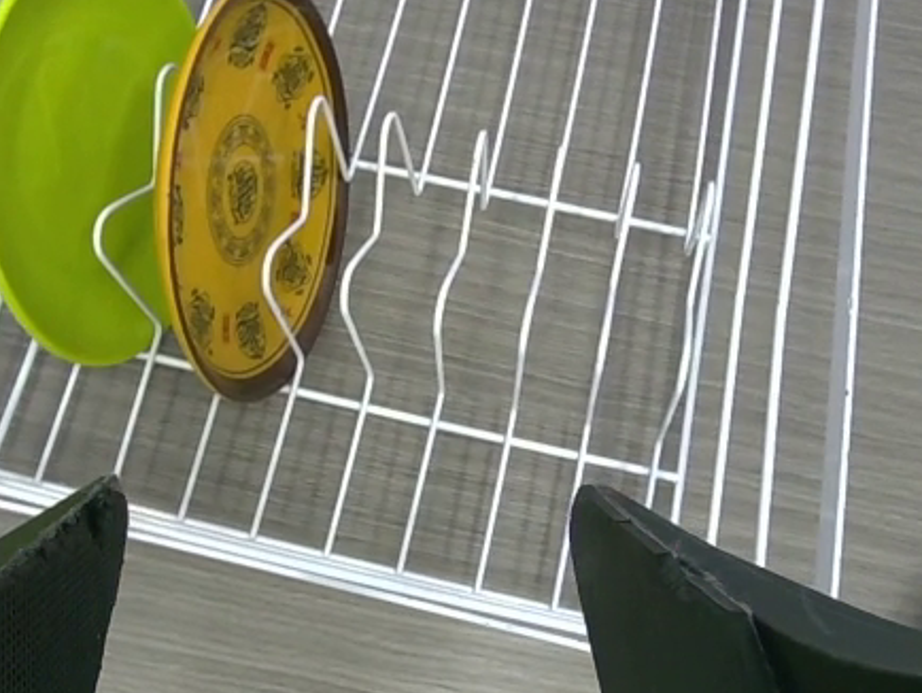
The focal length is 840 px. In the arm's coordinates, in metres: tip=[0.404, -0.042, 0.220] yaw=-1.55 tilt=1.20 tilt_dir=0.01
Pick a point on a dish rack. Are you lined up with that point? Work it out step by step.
Dish rack: pixel (559, 317)
Going straight down, the gripper lands at: (349, 606)
Offset right in the picture ~ 0.094 m
Offset up in the picture ~ 0.126 m
Picture right, in the arm's axes = (cos(yaw), sin(yaw)) = (cos(-1.55), sin(-1.55)) = (0.021, -1.000)
Picture up, in the arm's axes = (-sin(yaw), cos(yaw)) = (1.000, 0.021)
Move = offset right * picture right + offset up * picture up = 0.094 * (0.021, -1.000) + 0.126 * (1.000, 0.021) = (0.128, -0.091) m
Target = tip + move = (0.404, -0.042) + (0.128, -0.091) = (0.532, -0.133) m
Distance to move = sqrt(0.128**2 + (-0.091)**2) = 0.157 m
Lined up (within 0.02 m)? 0.157 >= 0.02, so no
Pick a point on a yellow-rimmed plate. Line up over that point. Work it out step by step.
Yellow-rimmed plate: pixel (258, 66)
Going straight down, the gripper lands at: (349, 606)
Offset right in the picture ~ -0.034 m
Offset up in the picture ~ 0.174 m
Picture right, in the arm's axes = (cos(yaw), sin(yaw)) = (cos(-1.55), sin(-1.55)) = (0.021, -1.000)
Picture up, in the arm's axes = (-sin(yaw), cos(yaw)) = (1.000, 0.021)
Move = offset right * picture right + offset up * picture up = -0.034 * (0.021, -1.000) + 0.174 * (1.000, 0.021) = (0.173, 0.038) m
Target = tip + move = (0.404, -0.042) + (0.173, 0.038) = (0.577, -0.004) m
Distance to move = sqrt(0.173**2 + 0.038**2) = 0.177 m
Already lined up (within 0.02 m)? 0.177 >= 0.02, so no
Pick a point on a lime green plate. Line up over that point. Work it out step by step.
Lime green plate: pixel (92, 20)
Going straight down, the gripper lands at: (349, 606)
Offset right in the picture ~ -0.088 m
Offset up in the picture ~ 0.179 m
Picture right, in the arm's axes = (cos(yaw), sin(yaw)) = (cos(-1.55), sin(-1.55)) = (0.021, -1.000)
Picture up, in the arm's axes = (-sin(yaw), cos(yaw)) = (1.000, 0.021)
Move = offset right * picture right + offset up * picture up = -0.088 * (0.021, -1.000) + 0.179 * (1.000, 0.021) = (0.177, 0.092) m
Target = tip + move = (0.404, -0.042) + (0.177, 0.092) = (0.581, 0.050) m
Distance to move = sqrt(0.177**2 + 0.092**2) = 0.199 m
Already lined up (within 0.02 m)? 0.199 >= 0.02, so no
